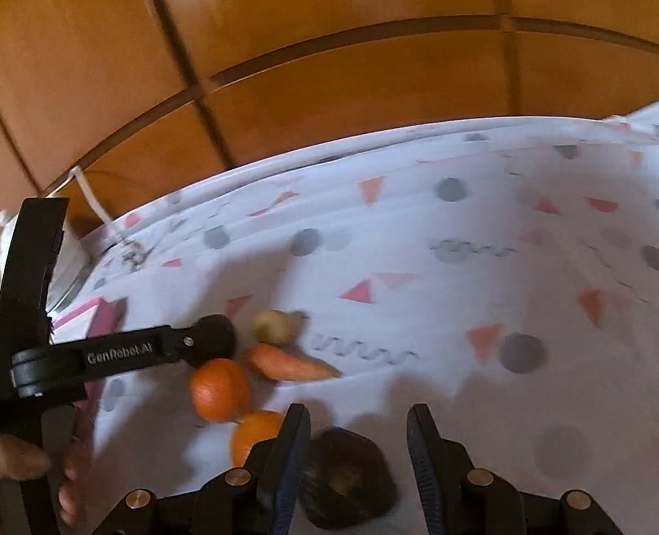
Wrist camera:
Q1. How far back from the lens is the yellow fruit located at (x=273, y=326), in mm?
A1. 221 mm

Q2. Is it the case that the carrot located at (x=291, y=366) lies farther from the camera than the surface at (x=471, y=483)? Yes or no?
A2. yes

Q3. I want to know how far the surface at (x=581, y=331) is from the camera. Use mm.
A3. 164 mm

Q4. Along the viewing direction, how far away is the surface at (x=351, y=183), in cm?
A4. 30.9 cm

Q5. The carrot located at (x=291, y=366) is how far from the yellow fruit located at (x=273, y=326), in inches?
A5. 1.4 in

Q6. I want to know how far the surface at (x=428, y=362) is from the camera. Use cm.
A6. 18.5 cm

